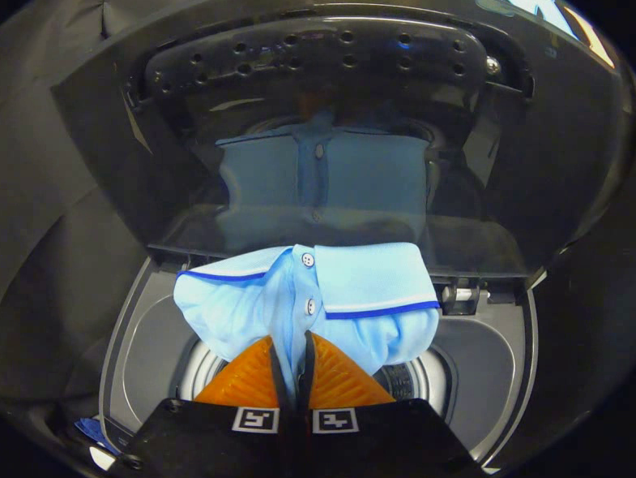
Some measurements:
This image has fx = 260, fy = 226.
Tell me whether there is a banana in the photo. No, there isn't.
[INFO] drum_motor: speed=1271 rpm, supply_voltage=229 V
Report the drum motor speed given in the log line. The drum motor speed is 1271 rpm.
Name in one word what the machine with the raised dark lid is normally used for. Washing
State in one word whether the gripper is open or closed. Closed
Depth reading at the glossy dark lid at (114, 133) (cm)? Format: JSON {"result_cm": 13.7}
